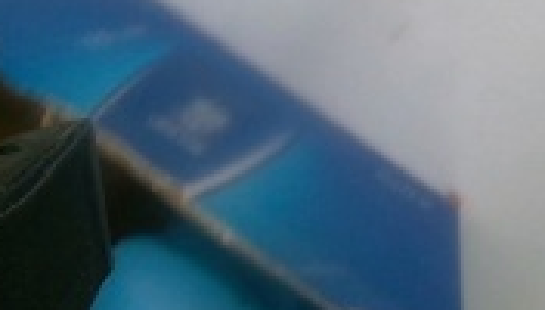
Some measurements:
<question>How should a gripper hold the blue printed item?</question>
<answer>Gently, by opposite edges, without crushing it.</answer>
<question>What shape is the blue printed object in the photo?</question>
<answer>It looks long and flat-faced, with straight edges.</answer>
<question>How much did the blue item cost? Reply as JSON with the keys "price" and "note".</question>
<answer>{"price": null, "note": "The photo can't show what it cost."}</answer>
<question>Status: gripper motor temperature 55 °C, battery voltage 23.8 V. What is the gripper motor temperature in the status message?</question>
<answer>55 °C</answer>
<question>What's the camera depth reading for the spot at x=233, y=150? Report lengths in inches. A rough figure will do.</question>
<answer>10</answer>
